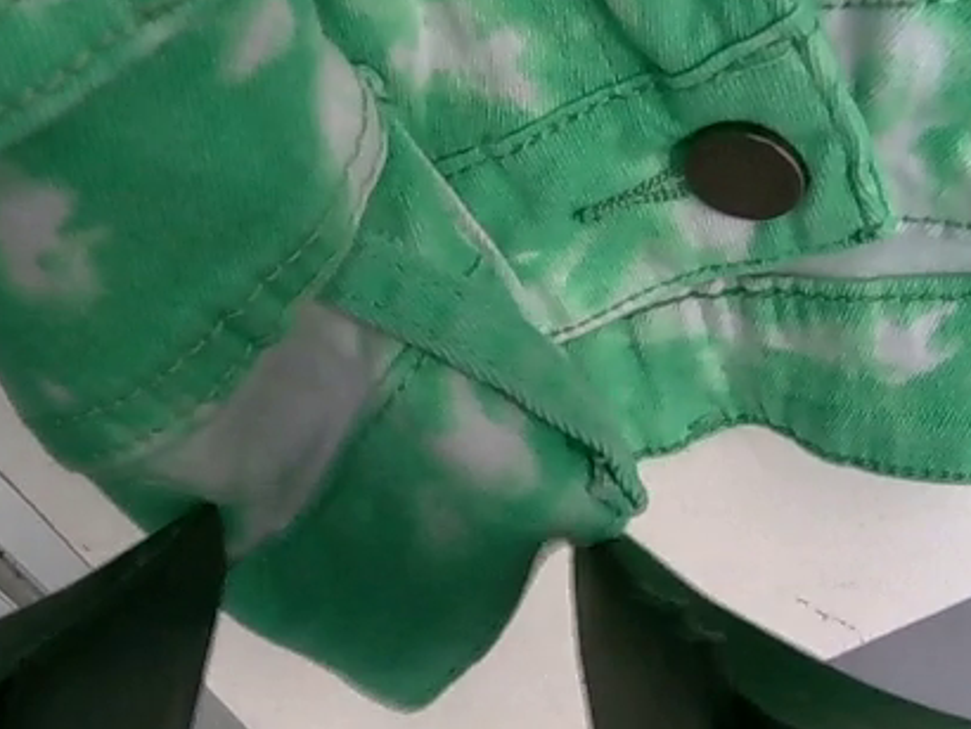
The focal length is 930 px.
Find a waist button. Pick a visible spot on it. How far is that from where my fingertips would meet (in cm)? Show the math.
Where the fingertips would meet: at (394, 527), depth ≈ 14.9 cm
Waist button: at (742, 169), depth ≈ 13.2 cm
Forward = object depth - fingertip depth = 13.2 - 14.9 = -1.7 cm
Right of the fingertips ≈ 5.0 cm
Down from the fingertips ≈ -5.3 cm
Straight-line distance = √(forward² + right² + down²) = √((-1.7)² + 5.0² + (-5.3)²) = 7.5 cm
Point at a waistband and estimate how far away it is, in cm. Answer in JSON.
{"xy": [955, 377], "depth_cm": 15.0}
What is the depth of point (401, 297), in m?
0.12
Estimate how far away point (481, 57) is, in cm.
13.3
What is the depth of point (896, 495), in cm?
22.1
